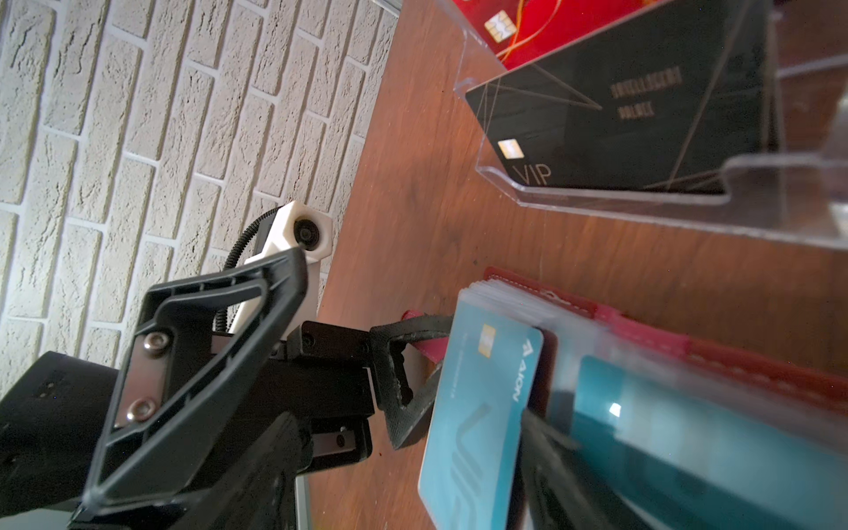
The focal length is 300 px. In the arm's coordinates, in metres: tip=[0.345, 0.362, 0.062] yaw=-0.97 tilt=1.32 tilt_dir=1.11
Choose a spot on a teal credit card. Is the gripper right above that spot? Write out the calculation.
Teal credit card: pixel (482, 403)
Where the gripper would land: (485, 430)
Error right in the image ≈ 0.000 m
Error up in the image ≈ 0.009 m
Image right, in the arm's axes = (cos(yaw), sin(yaw)) = (cos(-0.97), sin(-0.97)) = (0.565, -0.825)
Image up, in the arm's axes = (-sin(yaw), cos(yaw)) = (0.825, 0.565)
Move = error right * image right + error up * image up = 0.000 * (0.565, -0.825) + 0.009 * (0.825, 0.565) = (0.007, 0.005) m
Target = tip + move = (0.345, 0.362) + (0.007, 0.005) = (0.352, 0.367) m
Distance to move = sqrt(0.007^2 + 0.005^2) = 0.009 m
Lined up (within 0.02 m)? 0.009 < 0.02, so yes
